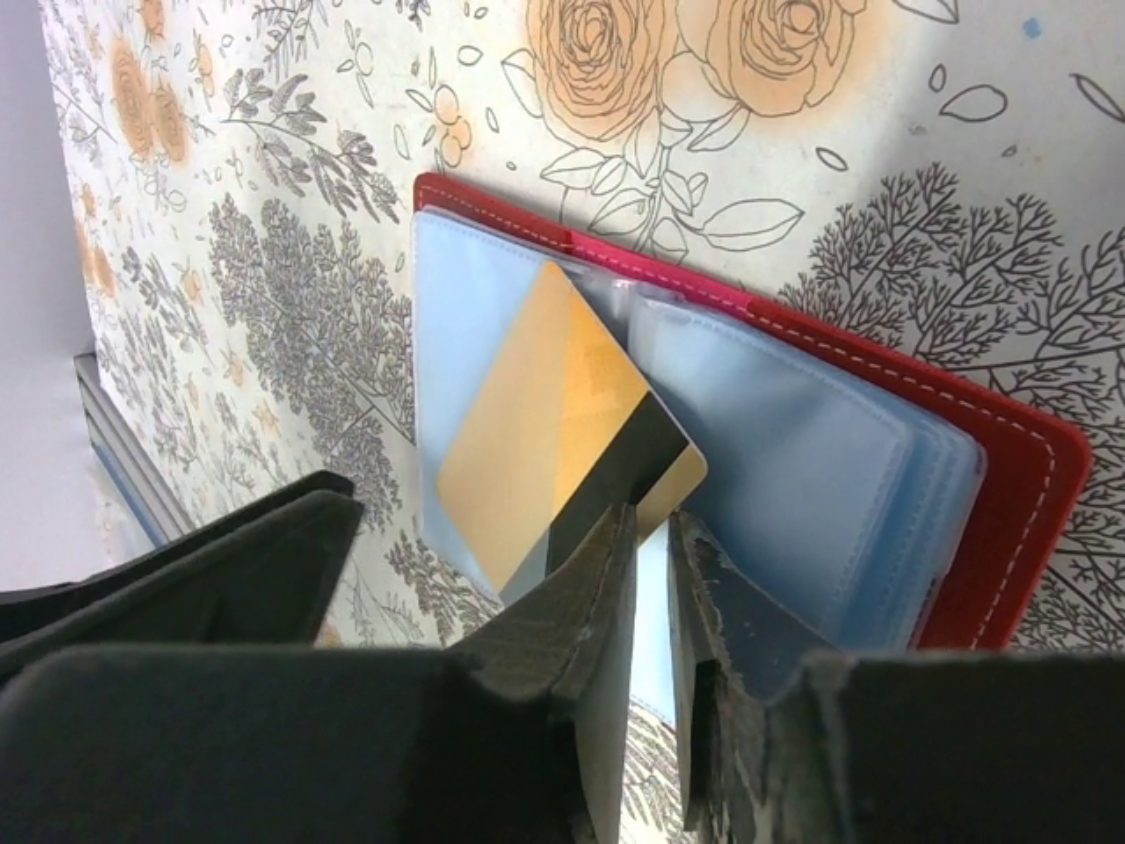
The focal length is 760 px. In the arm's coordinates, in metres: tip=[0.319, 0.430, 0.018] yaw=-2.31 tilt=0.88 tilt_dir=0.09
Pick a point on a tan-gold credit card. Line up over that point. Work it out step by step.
Tan-gold credit card: at (573, 443)
Where the gripper would land: (652, 523)
Offset right in the image ≈ -0.021 m
Offset up in the image ≈ 0.012 m
Image right, in the arm's axes = (cos(yaw), sin(yaw)) = (cos(-2.31), sin(-2.31)) = (-0.674, -0.739)
Image up, in the arm's axes = (-sin(yaw), cos(yaw)) = (0.739, -0.674)
Move = offset right × image right + offset up × image up = -0.021 × (-0.674, -0.739) + 0.012 × (0.739, -0.674) = (0.023, 0.007) m
New position = tip + move = (0.319, 0.430) + (0.023, 0.007) = (0.342, 0.437) m
Length of the move = √(0.023² + 0.007²) = 0.024 m
Already lined up (within 0.02 m)? 0.024 ≥ 0.02, so no
